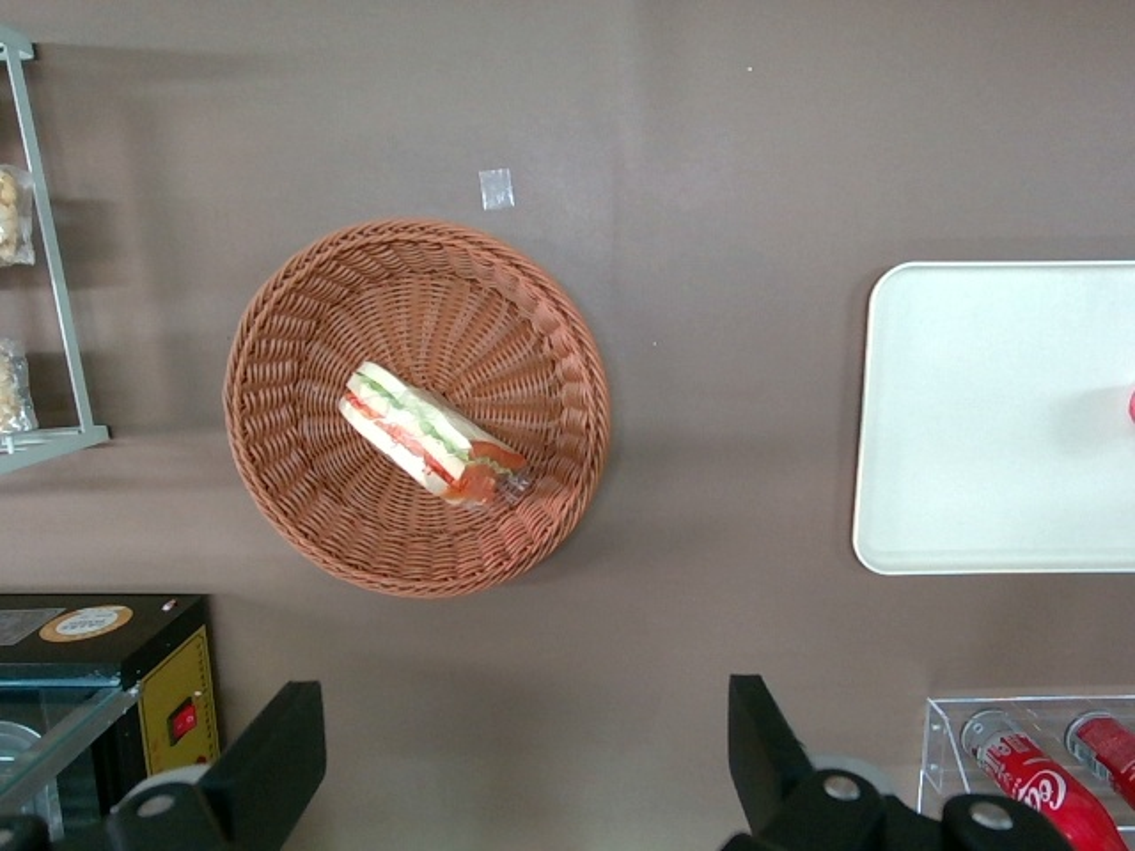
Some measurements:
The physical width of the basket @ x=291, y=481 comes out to 0.30 m.
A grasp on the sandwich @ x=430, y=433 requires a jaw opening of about 0.05 m.
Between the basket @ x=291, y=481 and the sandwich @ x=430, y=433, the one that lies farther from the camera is the basket.
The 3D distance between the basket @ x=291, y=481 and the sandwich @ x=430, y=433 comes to 0.16 m.
